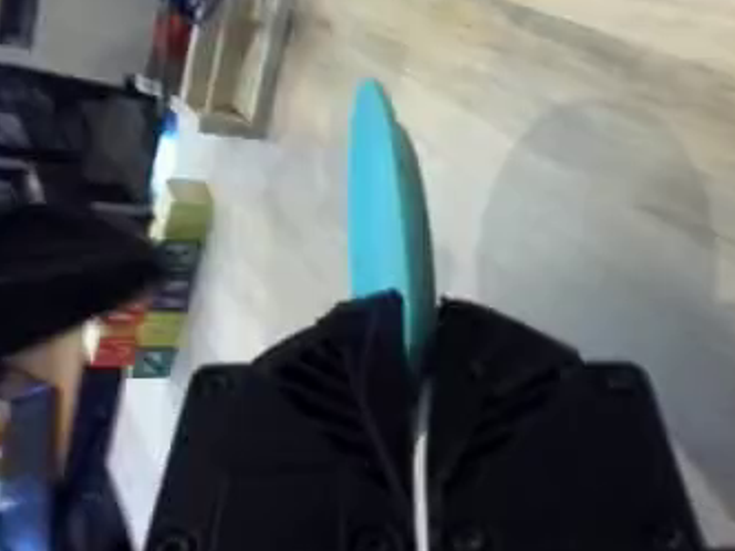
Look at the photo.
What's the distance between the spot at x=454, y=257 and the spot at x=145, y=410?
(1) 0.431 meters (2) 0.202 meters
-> (1)
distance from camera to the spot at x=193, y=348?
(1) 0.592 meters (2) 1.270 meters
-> (1)
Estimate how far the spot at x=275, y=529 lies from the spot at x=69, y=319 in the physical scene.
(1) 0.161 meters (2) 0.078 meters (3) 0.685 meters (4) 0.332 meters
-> (1)
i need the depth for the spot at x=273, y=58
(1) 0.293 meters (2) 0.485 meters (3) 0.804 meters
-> (2)
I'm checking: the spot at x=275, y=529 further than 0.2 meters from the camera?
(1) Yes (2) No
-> (2)
